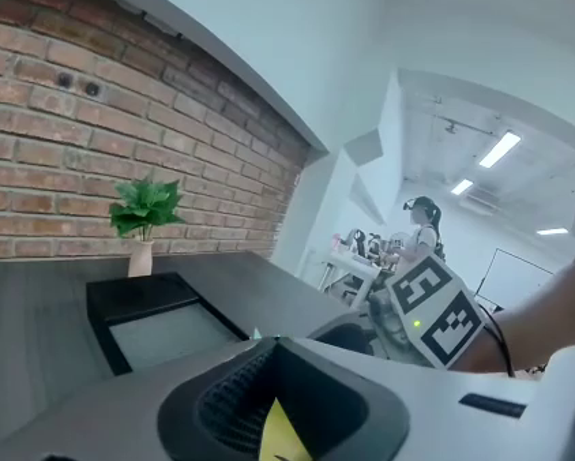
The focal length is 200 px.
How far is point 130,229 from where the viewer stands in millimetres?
313

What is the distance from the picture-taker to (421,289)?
6.47 inches

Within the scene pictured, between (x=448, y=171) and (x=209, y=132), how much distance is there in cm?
517.7

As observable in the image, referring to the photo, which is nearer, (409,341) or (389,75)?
(409,341)

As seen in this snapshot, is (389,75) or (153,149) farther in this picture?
(389,75)

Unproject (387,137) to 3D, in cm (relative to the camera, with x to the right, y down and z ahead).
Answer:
(68.0, -62.7, 125.0)

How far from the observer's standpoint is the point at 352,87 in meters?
1.058

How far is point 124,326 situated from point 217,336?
6.23 inches

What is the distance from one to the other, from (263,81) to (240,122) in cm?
19.6

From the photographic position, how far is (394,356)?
157 millimetres

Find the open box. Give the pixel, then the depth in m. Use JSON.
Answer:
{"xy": [157, 322], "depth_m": 0.292}

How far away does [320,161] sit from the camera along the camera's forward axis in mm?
1186

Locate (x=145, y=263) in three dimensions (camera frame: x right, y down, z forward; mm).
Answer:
(-346, 82, 428)

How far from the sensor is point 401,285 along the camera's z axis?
19.0 cm

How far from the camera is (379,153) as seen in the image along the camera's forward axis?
1313mm

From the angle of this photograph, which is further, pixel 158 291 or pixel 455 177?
pixel 455 177

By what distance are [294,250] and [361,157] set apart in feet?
2.546

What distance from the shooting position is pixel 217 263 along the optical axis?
0.783 metres
